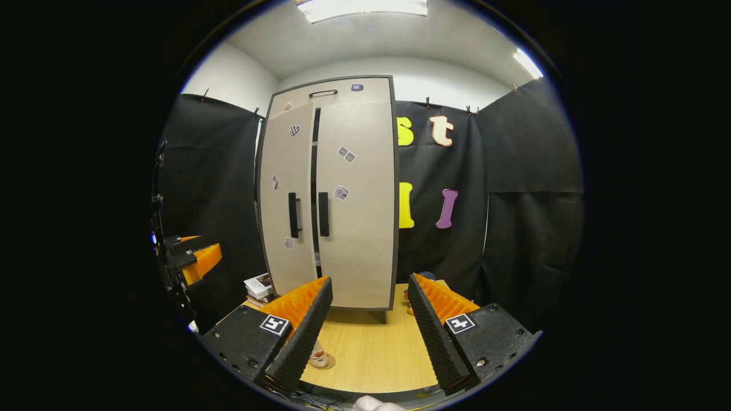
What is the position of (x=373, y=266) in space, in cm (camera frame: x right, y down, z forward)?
(3.9, 14.5, 53.6)

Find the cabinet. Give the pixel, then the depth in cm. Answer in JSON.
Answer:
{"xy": [328, 197], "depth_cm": 48.6}

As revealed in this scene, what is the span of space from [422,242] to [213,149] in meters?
1.55

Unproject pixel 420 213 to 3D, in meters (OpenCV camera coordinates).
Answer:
(0.379, -0.068, 1.159)

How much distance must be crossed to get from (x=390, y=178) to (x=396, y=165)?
47 mm

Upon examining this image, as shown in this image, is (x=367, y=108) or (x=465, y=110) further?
(x=465, y=110)

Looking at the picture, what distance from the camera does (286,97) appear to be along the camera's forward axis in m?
0.51

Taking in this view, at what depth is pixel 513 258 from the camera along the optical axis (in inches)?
35.55

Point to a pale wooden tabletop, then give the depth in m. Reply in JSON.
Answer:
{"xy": [371, 348], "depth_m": 0.522}

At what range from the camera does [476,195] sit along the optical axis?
44.94 inches

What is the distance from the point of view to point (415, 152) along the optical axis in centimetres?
111.9

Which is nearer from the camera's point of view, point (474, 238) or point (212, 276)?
point (212, 276)

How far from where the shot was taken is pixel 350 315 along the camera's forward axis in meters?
0.72

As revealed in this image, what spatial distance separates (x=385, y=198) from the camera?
508mm

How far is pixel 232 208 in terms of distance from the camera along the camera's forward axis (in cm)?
103.4

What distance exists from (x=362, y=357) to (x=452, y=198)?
3.779 ft

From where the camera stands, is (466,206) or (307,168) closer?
(307,168)

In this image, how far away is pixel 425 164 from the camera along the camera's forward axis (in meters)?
1.12

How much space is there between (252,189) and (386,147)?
3.615 ft
